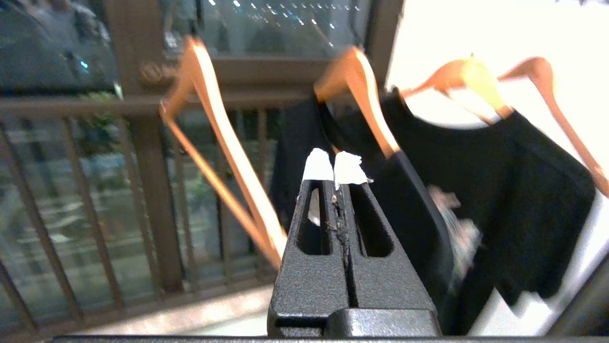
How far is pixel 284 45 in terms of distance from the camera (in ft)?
2.911

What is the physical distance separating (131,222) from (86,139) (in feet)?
1.046

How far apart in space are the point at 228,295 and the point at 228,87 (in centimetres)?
84.0

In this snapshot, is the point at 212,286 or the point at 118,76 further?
the point at 212,286

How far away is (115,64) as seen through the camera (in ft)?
2.522

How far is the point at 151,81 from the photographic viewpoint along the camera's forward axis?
32.12 inches

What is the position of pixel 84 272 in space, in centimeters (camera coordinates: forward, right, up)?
(105.4, -77.9, -34.9)

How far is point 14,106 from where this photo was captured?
68.9 cm

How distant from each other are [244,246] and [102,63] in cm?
76.8

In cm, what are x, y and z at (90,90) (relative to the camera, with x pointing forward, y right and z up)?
(78.3, -56.3, 21.3)

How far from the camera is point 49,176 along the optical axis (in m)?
0.842

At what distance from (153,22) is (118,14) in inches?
3.01

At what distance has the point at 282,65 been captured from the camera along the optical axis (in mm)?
903

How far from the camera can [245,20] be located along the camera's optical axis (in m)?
0.816

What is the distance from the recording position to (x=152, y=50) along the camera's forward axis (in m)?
0.773

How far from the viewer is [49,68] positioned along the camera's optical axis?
0.742m

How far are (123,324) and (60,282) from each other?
263mm

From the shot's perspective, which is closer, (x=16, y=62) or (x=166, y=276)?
(x=16, y=62)

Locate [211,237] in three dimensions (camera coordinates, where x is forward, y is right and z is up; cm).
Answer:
(114.1, -35.6, -24.1)

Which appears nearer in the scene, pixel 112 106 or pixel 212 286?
pixel 112 106

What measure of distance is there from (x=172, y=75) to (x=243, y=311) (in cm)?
91.0
